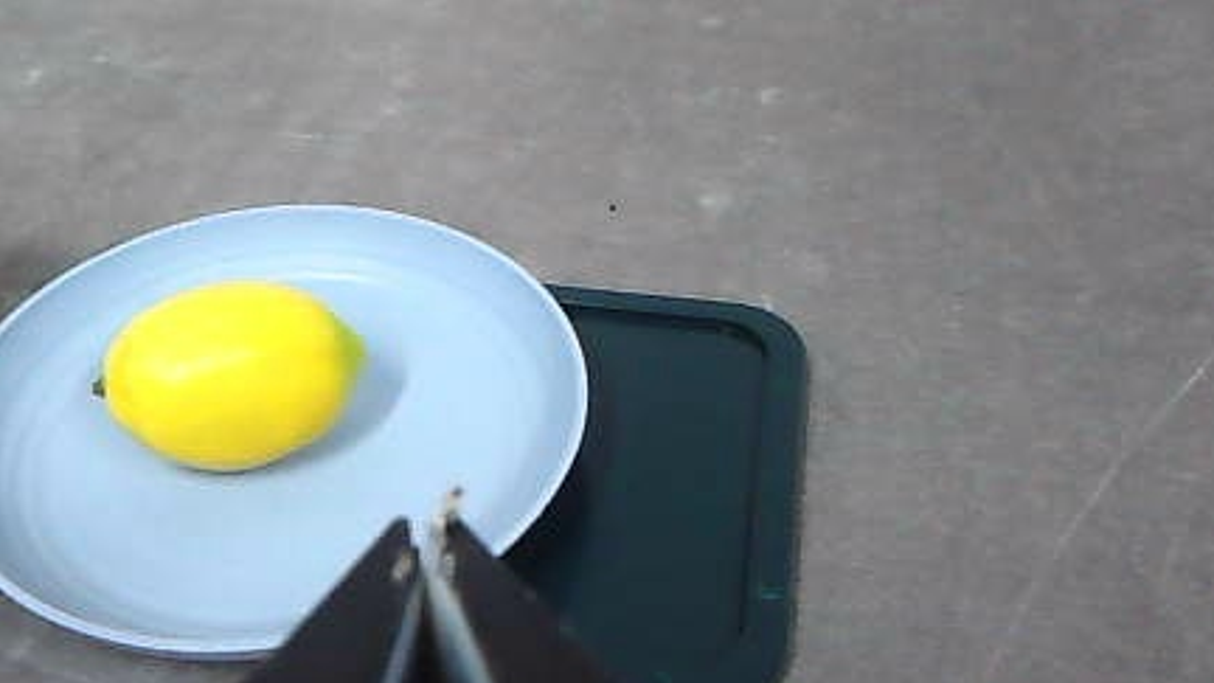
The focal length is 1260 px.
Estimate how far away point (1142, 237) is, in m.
0.474
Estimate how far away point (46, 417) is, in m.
0.412
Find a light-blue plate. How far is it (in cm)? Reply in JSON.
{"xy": [130, 549], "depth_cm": 37.4}
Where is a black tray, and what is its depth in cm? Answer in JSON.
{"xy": [661, 552], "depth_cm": 36.9}
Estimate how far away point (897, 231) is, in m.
0.487
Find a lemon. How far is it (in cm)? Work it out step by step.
Position in the image: (229, 375)
Endpoints: (156, 449), (309, 296)
Apparent size = √((309 − 156)² + (449 − 296)²) = 216 px
Physical size ≈ 6.4 cm
Depth = focal length × physical size / apparent size = 1260 × 6.4 / 216 = 37.3 cm
